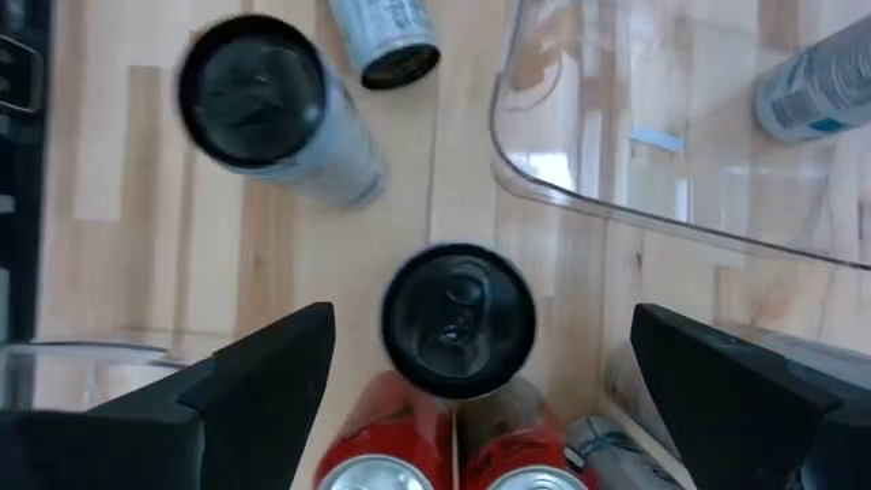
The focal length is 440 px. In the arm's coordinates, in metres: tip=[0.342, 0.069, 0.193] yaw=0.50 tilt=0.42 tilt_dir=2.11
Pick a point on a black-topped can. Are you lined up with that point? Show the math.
Black-topped can: pixel (456, 320)
Going straight down, the gripper lands at: (475, 310)
Error right in the image ~ -0.006 m
Error up in the image ~ -0.003 m
Image right, in the arm's axes = (cos(yaw), sin(yaw)) = (cos(0.50), sin(0.50)) = (0.878, 0.479)
Image up, in the arm's axes = (-sin(yaw), cos(yaw)) = (-0.479, 0.878)
Move = error right * image right + error up * image up = -0.006 * (0.878, 0.479) + (-0.003) * (-0.479, 0.878) = (-0.004, -0.006) m
New position = tip + move = (0.342, 0.069) + (-0.004, -0.006) = (0.338, 0.063) m
Length of the move = sqrt((-0.004)**2 + (-0.006)**2) = 0.007 m
Lined up (within 0.02 m)? 0.007 < 0.02, so yes
